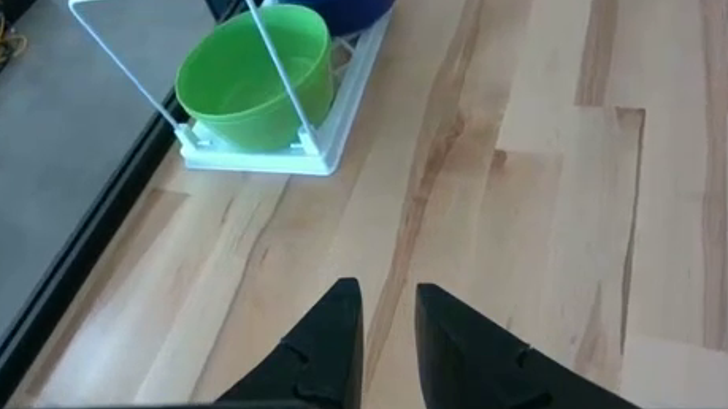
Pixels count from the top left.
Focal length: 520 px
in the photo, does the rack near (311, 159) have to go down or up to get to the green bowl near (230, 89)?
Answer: up
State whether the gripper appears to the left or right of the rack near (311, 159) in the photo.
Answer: right
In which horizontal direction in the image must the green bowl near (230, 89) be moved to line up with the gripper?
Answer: right
